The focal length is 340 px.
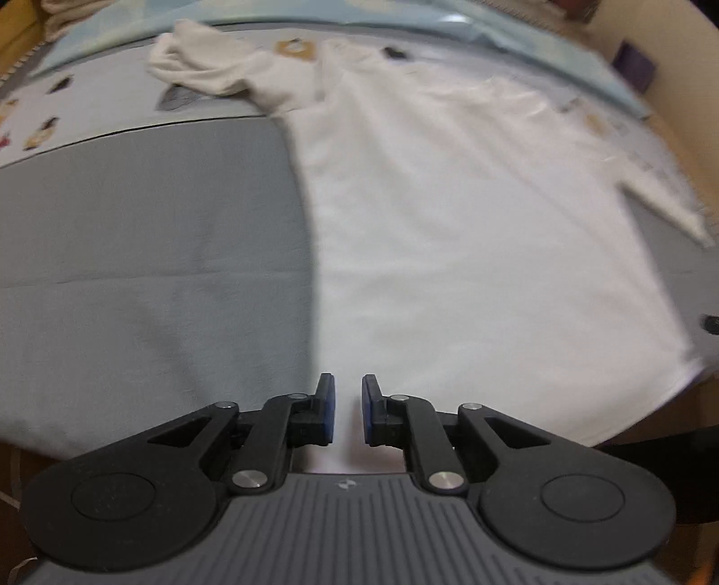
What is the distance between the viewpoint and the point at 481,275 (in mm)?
268

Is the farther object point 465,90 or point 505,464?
point 465,90

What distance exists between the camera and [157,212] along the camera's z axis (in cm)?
25.2

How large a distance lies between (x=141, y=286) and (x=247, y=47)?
43.4 centimetres

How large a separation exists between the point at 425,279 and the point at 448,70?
0.443m

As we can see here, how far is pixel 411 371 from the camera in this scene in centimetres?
22.2

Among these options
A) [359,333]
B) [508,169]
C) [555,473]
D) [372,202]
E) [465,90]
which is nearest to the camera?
[555,473]

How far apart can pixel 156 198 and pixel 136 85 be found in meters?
0.270

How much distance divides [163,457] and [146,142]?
0.359 meters

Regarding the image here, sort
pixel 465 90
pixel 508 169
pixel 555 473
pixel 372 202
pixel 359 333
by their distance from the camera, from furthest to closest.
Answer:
1. pixel 465 90
2. pixel 508 169
3. pixel 372 202
4. pixel 359 333
5. pixel 555 473

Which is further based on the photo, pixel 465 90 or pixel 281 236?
pixel 465 90

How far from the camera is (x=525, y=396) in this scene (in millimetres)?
225

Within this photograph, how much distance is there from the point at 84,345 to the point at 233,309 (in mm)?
126

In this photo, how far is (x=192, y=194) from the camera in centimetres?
26.5

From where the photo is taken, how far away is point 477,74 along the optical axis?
47.7cm

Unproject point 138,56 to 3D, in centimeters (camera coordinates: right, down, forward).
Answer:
(-37.6, -43.5, 37.9)

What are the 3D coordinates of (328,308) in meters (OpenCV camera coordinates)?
(-0.016, 0.005, 0.235)

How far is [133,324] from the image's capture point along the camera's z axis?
0.681 feet

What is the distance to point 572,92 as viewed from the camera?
1.871 feet

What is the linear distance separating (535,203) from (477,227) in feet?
0.336

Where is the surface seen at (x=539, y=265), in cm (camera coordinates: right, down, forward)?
(18.2, -3.5, 28.4)

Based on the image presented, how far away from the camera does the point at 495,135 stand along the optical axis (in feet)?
1.207

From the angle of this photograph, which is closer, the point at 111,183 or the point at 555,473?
the point at 555,473
